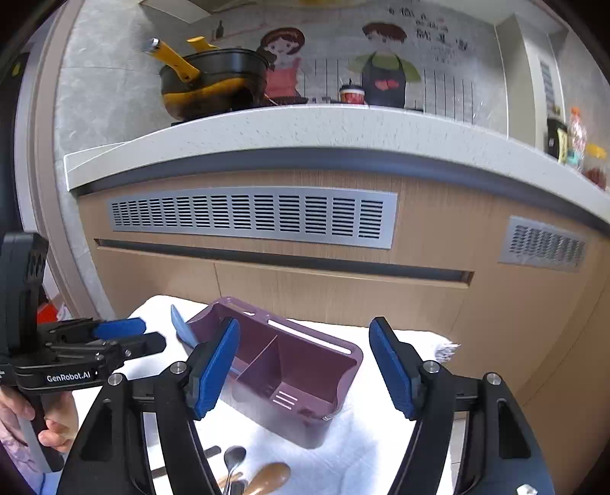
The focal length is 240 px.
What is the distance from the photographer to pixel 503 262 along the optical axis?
28.1cm

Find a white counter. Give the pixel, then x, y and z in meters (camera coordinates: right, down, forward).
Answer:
(305, 126), at (0.002, -0.157, 0.246)

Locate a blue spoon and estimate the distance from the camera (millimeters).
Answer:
[183,329], 222 millimeters

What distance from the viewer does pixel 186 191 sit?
0.34 m

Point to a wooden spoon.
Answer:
[269, 478]

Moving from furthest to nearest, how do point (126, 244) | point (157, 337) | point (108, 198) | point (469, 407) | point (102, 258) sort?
point (102, 258) > point (126, 244) > point (108, 198) > point (157, 337) > point (469, 407)

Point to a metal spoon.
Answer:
(233, 457)

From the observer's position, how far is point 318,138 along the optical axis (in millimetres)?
251

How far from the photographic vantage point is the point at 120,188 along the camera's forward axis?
368mm

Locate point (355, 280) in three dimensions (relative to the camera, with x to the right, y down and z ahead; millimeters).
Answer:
(79, 33, 352)

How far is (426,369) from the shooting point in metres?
0.08

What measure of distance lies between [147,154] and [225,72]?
0.28 m

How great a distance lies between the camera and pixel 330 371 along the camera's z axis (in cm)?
22.5

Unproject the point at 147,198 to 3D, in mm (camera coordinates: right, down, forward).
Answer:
(-297, -113, 364)

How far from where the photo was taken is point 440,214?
0.919ft

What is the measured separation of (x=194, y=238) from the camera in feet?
1.25

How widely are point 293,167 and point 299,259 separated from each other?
14.2cm

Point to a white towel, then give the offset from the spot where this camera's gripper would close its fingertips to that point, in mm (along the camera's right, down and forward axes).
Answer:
(366,449), offset (70, 180, 64)

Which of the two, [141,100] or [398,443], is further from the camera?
[141,100]

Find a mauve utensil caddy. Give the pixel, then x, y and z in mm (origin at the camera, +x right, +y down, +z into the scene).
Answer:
[290,375], at (-17, 145, 265)

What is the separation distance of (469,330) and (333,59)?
0.91 metres

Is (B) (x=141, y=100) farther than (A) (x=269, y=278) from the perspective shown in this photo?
Yes

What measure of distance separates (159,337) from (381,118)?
313 mm
